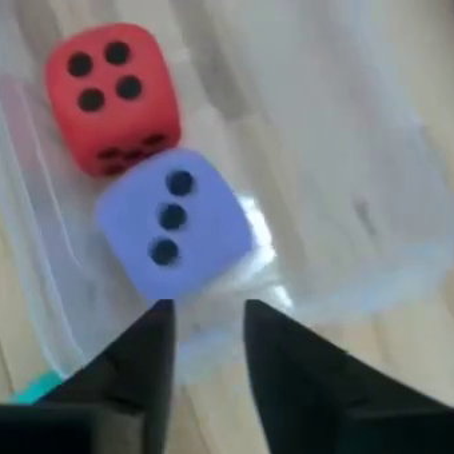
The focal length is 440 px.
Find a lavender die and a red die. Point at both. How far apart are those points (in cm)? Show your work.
Lavender die: pixel (174, 222), depth: about 25.9 cm
Red die: pixel (104, 92), depth: about 27.2 cm
Gap across the image: about 9.3 cm
Depth gap = 27.2 - 25.9 = 1.3 cm
Total distance = sqrt(gap across the image^2 + depth gap^2) = sqrt(9.3^2 + 1.3^2) = 9.4 cm
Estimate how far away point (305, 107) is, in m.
0.355
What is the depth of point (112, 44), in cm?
27.8
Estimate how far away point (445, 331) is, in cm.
32.3
